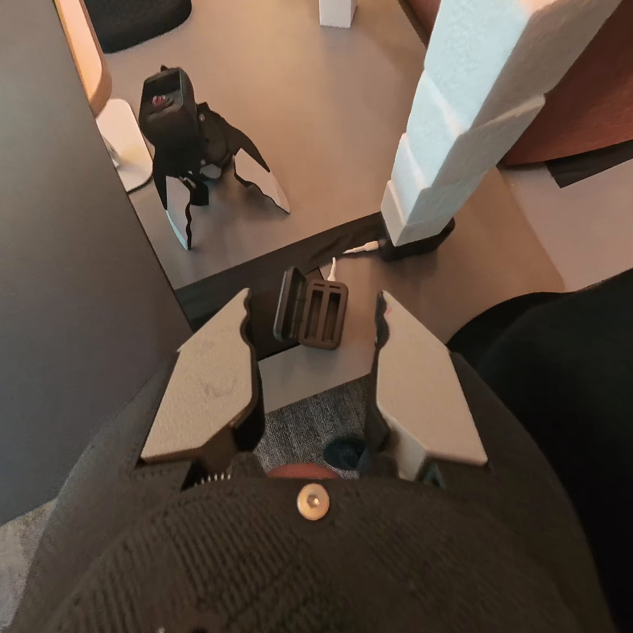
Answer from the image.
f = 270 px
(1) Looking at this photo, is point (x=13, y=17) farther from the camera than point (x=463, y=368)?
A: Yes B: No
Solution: A
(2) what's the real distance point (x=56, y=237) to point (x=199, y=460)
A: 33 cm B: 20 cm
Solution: B
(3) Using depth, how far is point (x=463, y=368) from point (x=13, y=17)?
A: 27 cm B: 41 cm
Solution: B
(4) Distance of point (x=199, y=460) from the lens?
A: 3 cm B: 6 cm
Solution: B
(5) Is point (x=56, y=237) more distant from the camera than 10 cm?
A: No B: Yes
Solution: B
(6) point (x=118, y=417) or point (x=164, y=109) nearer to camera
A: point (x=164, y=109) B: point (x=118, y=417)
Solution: B
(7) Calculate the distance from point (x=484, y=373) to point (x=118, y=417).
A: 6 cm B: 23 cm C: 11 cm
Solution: B
